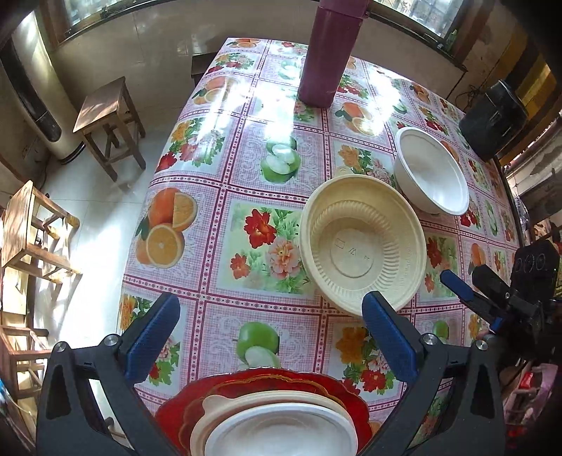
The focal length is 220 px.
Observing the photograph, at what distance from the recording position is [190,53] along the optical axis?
2.839 ft

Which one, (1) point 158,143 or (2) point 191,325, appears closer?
(2) point 191,325

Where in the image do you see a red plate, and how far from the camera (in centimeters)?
(267, 386), 13.6 centimeters

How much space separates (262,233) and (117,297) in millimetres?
1019

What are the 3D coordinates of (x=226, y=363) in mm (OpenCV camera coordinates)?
(-43, 131, 179)

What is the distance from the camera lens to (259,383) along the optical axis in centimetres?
13.6

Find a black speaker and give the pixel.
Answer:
(495, 116)

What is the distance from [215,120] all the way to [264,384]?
1.027ft

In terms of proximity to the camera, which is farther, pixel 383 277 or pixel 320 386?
pixel 383 277

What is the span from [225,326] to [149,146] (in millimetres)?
1343

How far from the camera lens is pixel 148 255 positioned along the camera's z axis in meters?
0.20

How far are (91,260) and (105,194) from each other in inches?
15.74

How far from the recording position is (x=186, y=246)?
8.17 inches

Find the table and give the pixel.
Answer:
(246,168)

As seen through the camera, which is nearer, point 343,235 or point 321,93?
point 343,235

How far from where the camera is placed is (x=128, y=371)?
2.11 inches

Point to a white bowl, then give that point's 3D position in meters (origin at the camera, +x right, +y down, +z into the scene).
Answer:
(430, 172), at (0.269, -0.097, 0.283)

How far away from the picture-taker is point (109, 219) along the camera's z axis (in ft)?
3.17

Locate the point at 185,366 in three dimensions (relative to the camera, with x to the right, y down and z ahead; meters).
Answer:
(-0.082, 0.132, 0.168)

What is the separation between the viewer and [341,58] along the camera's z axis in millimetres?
226

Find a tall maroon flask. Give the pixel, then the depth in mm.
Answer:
(329, 53), 218 mm

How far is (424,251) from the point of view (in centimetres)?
19.1

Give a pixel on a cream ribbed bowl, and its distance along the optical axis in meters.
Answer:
(361, 242), 0.237 meters
